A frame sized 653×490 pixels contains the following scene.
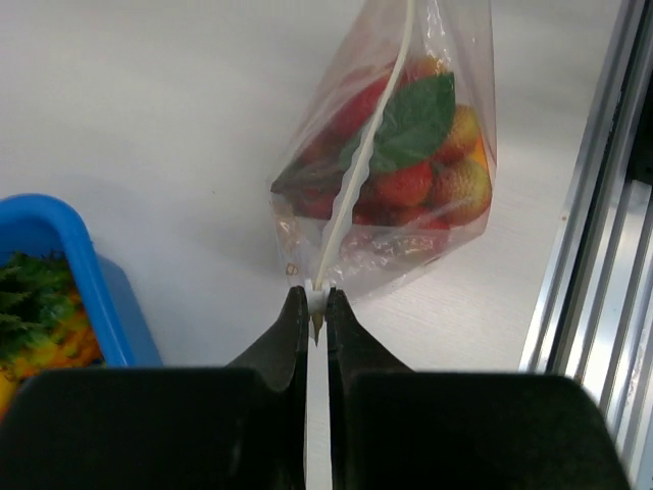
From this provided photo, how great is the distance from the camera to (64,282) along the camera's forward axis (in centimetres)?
30.0

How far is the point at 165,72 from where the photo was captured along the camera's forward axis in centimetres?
43.5

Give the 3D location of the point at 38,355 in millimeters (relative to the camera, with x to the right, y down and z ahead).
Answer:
(-211, 78, 286)

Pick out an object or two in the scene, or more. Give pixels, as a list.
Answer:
- zipper [354,179]

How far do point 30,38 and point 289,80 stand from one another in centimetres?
29.3

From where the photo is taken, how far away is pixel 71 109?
425mm

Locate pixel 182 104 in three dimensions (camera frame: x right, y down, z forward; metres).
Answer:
(-0.158, -0.156, 0.429)

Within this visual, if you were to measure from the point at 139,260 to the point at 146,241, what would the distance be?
0.068ft

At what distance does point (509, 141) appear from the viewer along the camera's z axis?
1.409ft

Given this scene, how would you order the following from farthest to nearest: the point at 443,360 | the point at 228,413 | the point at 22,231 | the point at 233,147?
the point at 233,147 → the point at 443,360 → the point at 22,231 → the point at 228,413

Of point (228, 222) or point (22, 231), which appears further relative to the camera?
point (228, 222)

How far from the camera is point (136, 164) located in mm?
417

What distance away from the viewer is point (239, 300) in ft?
1.295

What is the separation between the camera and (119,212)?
40.8cm

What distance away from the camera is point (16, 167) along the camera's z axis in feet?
1.356

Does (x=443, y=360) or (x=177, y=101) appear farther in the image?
(x=177, y=101)

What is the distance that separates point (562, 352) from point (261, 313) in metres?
0.302

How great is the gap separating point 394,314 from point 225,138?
0.836ft
